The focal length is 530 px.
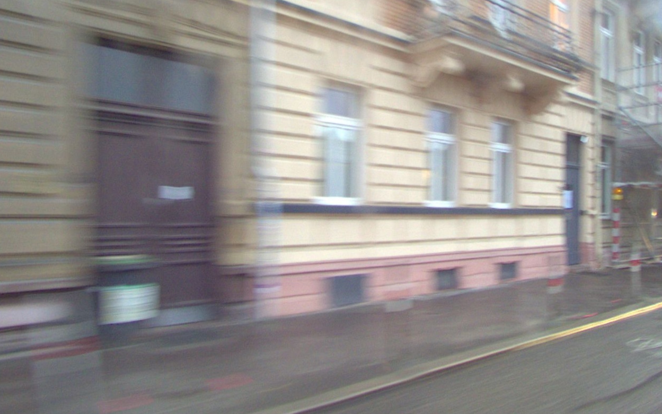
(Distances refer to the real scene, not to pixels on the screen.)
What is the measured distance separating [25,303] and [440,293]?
247 inches

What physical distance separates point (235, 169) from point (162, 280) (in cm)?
165

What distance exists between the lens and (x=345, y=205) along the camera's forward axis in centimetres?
809

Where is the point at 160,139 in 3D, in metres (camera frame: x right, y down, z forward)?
(-2.11, -0.81, 6.64)

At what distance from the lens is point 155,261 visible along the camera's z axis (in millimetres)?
6611

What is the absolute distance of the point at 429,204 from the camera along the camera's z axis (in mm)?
9729

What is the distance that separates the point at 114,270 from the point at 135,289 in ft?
0.98

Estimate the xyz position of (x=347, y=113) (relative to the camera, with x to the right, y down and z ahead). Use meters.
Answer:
(0.29, -1.50, 8.82)

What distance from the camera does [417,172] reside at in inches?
363

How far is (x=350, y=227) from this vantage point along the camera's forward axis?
27.1 feet

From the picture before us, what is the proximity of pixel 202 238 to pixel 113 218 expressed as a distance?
44.9 inches

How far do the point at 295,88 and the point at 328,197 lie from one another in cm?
170

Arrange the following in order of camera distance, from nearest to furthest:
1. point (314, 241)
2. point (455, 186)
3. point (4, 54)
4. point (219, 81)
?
point (4, 54), point (219, 81), point (314, 241), point (455, 186)

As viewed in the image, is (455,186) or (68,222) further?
(455,186)

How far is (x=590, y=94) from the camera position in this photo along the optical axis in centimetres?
1321

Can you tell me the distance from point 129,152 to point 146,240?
103cm

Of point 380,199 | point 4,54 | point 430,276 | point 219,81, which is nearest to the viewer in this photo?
point 4,54

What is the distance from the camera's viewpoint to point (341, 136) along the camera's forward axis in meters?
8.43

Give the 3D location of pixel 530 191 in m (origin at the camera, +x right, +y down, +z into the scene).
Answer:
(4.45, -0.33, 11.51)

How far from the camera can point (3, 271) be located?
17.7ft

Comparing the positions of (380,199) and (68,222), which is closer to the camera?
(68,222)

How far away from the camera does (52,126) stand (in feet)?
18.7

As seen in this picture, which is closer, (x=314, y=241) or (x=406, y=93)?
(x=314, y=241)
